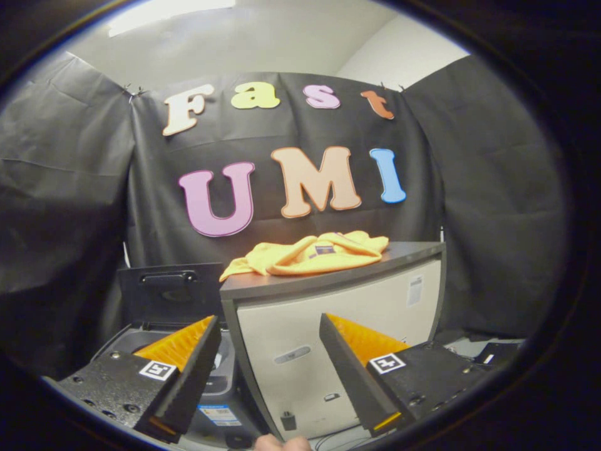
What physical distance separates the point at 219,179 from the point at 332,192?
17.30 inches

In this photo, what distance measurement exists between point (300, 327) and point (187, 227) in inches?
25.66

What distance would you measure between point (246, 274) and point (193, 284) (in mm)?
289

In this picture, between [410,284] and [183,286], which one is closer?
[410,284]

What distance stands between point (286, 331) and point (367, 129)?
0.993 m

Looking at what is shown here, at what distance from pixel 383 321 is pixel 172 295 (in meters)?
0.506

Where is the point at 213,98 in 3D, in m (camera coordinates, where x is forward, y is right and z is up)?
(0.736, -0.380, 0.709)

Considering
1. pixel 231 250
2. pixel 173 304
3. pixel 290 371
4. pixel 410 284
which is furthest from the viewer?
pixel 231 250

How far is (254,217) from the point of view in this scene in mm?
739

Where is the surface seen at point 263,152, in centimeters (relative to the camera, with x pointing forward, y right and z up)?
(75.2, -13.8, 33.1)

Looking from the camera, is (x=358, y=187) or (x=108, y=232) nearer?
(x=108, y=232)

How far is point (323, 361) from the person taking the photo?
228 mm

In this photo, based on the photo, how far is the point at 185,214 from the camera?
69.5 centimetres

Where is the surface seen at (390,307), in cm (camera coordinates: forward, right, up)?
(25.4, 13.4, -13.2)

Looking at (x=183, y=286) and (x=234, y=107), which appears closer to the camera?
(x=183, y=286)

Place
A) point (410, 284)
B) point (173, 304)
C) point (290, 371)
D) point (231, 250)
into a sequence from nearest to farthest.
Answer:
1. point (290, 371)
2. point (410, 284)
3. point (173, 304)
4. point (231, 250)

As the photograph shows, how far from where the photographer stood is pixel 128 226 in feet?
1.891

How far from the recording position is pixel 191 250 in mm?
689

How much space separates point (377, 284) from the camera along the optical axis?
246mm

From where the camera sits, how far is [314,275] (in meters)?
0.228

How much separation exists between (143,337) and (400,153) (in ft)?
4.392

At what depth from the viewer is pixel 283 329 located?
0.710 feet

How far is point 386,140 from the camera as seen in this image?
0.873m
